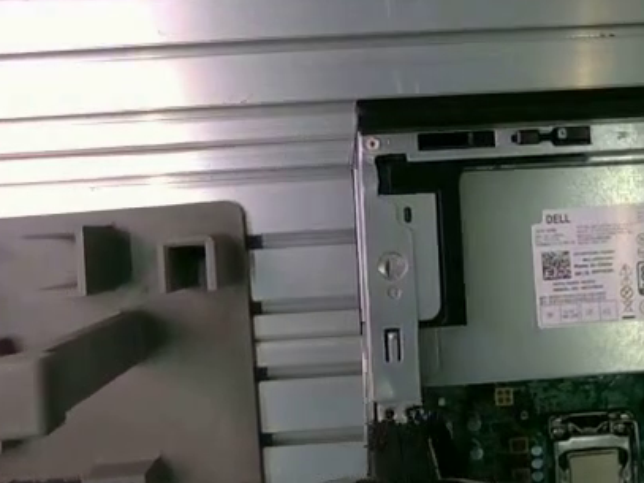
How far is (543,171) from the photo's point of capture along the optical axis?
220mm

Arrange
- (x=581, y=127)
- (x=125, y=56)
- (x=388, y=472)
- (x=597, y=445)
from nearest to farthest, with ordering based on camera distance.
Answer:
1. (x=388, y=472)
2. (x=581, y=127)
3. (x=597, y=445)
4. (x=125, y=56)

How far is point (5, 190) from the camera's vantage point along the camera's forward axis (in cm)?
38.9

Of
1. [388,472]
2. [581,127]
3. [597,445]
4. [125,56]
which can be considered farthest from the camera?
[125,56]

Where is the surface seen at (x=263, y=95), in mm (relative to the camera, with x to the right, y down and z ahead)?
(-35, -89, 381)

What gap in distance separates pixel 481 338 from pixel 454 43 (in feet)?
0.721

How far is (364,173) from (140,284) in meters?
0.213

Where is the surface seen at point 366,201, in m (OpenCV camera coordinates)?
(0.015, -0.013, 0.211)

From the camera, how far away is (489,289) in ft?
0.730

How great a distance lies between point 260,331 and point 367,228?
0.192m

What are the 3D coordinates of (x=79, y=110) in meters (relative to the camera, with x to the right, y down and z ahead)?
(-0.147, -0.080, 0.385)

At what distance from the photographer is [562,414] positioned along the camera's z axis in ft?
1.186

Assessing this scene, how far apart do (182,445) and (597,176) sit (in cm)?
28.3

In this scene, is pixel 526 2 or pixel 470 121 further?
pixel 526 2

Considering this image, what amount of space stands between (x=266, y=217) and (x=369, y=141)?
178 millimetres

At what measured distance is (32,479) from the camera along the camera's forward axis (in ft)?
1.267

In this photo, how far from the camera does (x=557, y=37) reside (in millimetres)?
373

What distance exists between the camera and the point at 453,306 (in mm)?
214

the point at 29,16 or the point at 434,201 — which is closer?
the point at 434,201

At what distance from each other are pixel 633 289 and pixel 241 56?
0.262 m

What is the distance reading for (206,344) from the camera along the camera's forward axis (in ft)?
1.249

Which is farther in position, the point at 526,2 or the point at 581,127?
the point at 526,2

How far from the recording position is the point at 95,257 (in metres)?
0.355
